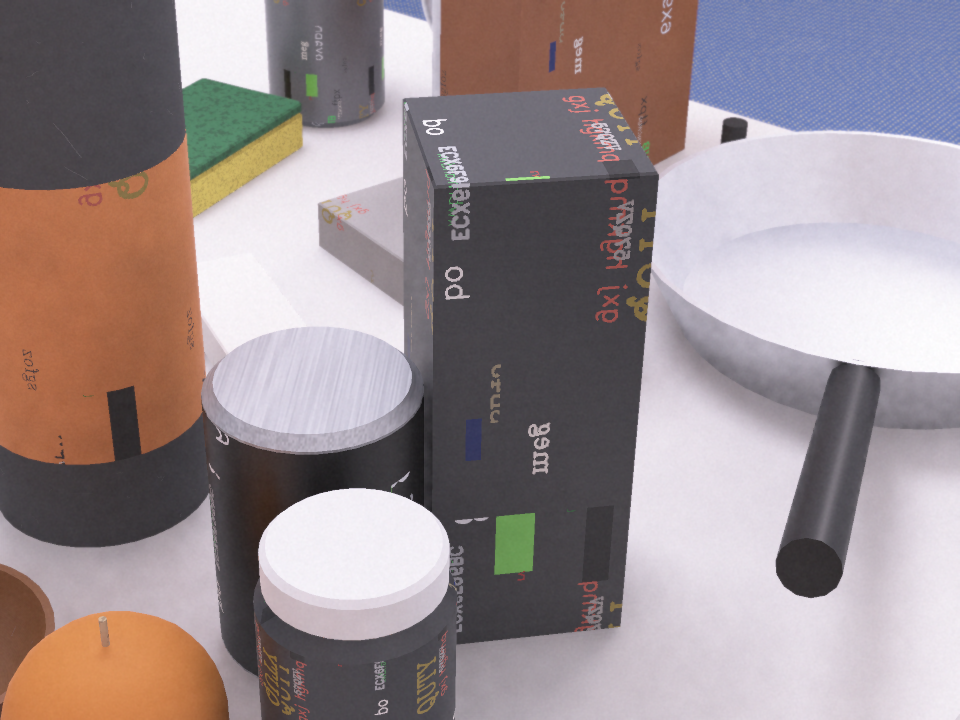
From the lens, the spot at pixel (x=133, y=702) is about 19.3 inches away.
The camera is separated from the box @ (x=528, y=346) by 21.1 inches.
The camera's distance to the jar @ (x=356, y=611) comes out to 18.0 inches.
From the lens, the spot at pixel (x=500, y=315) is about 20.8 inches away.
